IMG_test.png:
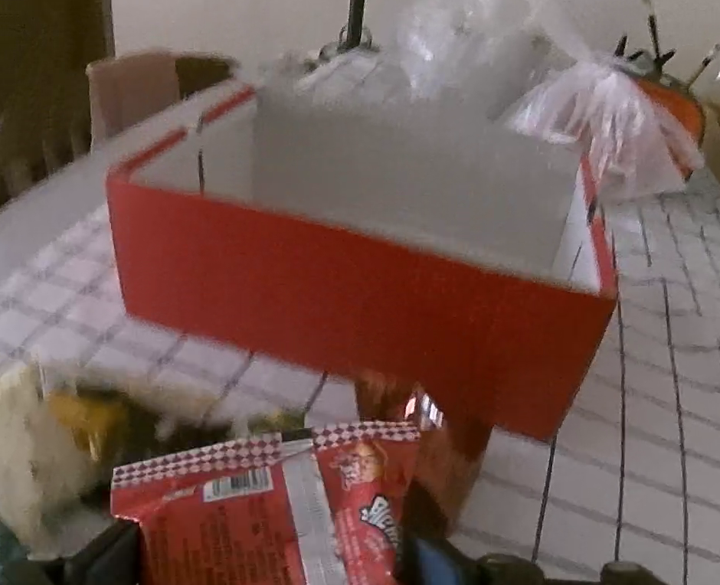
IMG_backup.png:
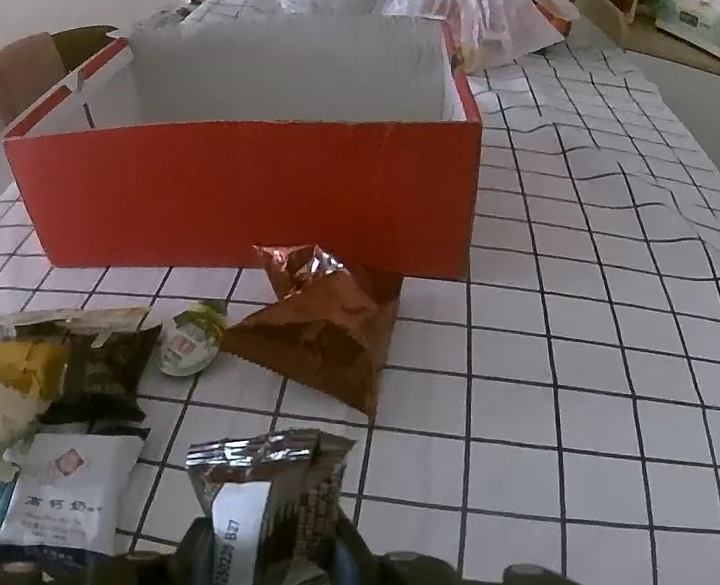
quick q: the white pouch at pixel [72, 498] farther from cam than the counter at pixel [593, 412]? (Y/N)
N.

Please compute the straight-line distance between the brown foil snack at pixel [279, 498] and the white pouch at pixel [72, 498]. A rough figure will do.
Straight line: 15 cm.

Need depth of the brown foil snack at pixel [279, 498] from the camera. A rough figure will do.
The brown foil snack at pixel [279, 498] sits about 12 cm away.

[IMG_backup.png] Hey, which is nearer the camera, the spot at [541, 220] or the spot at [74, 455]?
The spot at [74, 455] sits closer.

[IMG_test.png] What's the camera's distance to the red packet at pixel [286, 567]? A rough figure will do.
Close to 11 cm.

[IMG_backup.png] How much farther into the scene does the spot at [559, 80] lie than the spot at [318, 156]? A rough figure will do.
Just about 35 cm.

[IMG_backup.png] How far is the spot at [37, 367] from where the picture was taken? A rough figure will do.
27 cm from the camera.

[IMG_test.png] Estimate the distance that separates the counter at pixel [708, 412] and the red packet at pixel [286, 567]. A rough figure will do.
Just about 37 cm.

